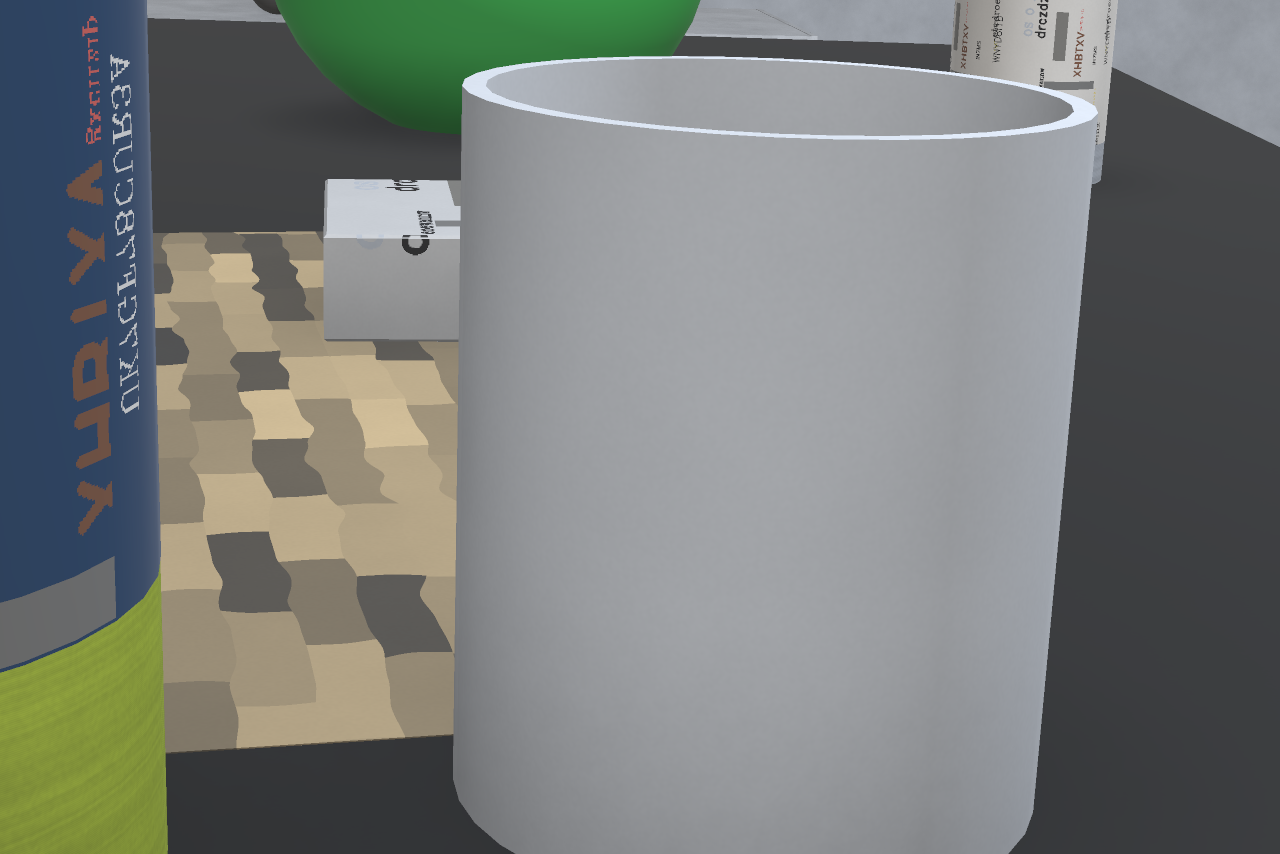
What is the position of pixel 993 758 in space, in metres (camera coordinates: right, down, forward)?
(0.045, 0.042, 0.277)

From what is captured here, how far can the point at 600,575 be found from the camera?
0.862ft

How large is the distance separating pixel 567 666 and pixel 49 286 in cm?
8.0

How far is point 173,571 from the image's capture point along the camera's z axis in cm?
37.9

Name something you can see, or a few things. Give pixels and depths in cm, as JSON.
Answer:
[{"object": "mug", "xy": [760, 452], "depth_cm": 25.2}]

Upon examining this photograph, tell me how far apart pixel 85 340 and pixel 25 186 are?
20 millimetres

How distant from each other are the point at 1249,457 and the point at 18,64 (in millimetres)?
324

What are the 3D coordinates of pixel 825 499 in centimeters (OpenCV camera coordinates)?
(2.2, 0.8, 25.4)

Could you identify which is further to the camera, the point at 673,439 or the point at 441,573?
the point at 441,573

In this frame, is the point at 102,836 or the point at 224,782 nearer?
the point at 102,836

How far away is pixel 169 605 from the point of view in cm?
36.3

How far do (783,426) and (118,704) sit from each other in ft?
0.272

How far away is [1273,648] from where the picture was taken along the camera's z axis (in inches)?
14.29

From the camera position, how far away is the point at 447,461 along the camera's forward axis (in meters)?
0.448

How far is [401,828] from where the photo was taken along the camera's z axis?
28.8 cm

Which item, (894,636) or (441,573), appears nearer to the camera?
(894,636)

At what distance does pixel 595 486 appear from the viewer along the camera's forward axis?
0.853ft

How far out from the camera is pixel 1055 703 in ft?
1.106
